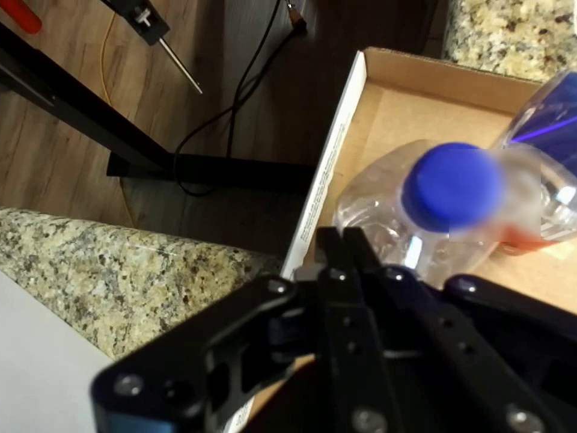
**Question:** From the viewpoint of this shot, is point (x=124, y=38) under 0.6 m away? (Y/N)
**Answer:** N

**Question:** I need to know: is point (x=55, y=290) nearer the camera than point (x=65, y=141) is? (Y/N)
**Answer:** Y

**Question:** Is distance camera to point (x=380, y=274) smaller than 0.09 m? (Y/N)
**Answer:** N

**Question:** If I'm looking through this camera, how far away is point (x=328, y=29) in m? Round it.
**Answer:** 1.3 m

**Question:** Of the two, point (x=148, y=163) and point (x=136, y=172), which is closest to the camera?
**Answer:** Point (x=148, y=163)

